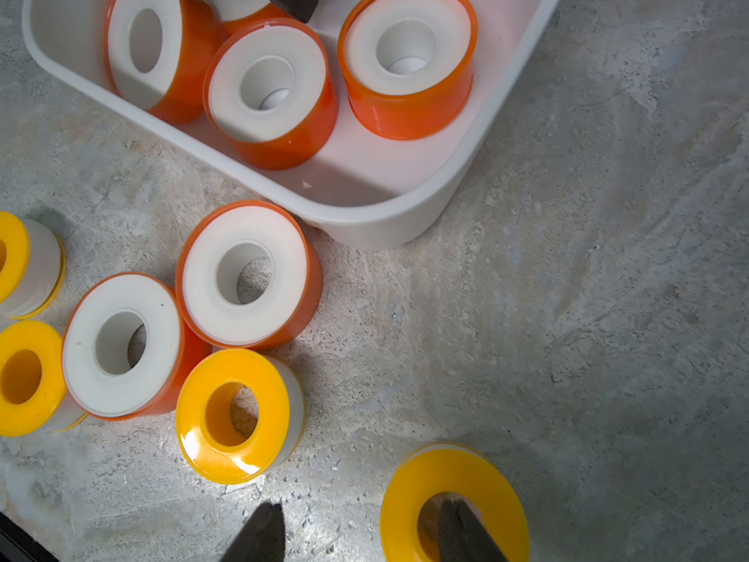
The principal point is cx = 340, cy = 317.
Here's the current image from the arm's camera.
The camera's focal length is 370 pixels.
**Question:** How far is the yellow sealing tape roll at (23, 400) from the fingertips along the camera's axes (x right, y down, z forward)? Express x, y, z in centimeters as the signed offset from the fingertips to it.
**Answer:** -18.2, -0.6, 10.6

